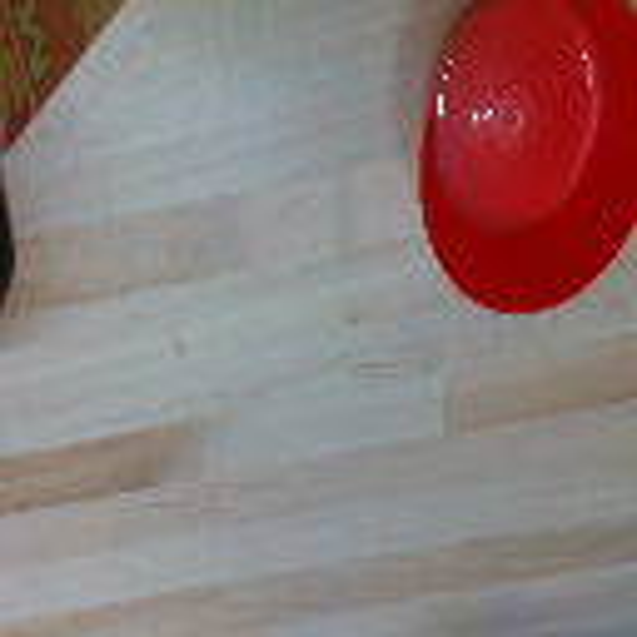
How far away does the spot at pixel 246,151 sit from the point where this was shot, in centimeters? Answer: 33.9
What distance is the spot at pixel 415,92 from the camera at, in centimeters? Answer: 32.7
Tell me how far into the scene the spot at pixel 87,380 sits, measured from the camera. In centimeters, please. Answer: 39.1
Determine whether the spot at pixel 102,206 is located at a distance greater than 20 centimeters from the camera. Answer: yep
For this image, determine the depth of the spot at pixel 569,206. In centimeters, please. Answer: 34.7
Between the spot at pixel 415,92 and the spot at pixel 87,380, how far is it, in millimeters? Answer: 239
